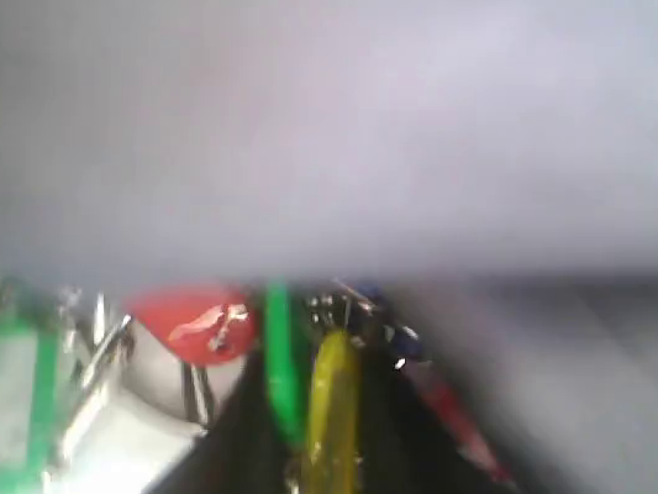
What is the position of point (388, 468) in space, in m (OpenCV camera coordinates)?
(0.008, 0.028, 0.079)

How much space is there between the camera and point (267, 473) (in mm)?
80

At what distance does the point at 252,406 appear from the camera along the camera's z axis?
3.68 inches

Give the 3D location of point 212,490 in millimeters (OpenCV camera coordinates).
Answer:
(-14, 29, 72)

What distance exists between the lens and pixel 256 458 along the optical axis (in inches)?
3.17

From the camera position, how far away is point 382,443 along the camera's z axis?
0.09 metres

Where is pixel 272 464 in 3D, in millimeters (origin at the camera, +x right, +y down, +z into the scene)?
(-8, 29, 83)

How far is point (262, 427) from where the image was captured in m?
0.09

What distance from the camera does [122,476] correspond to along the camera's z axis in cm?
13.2

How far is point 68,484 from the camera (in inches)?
5.20

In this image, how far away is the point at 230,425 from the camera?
8.8cm

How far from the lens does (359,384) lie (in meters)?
0.10

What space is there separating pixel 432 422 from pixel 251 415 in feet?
0.09
